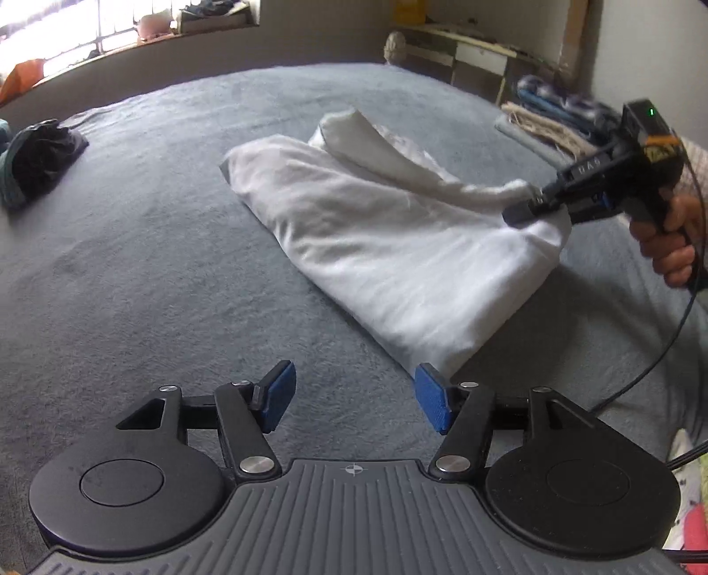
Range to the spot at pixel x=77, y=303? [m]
0.193 meters.
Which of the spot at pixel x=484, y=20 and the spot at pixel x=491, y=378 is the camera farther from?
The spot at pixel x=484, y=20.
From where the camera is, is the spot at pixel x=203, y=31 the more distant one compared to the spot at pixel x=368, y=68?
Yep.
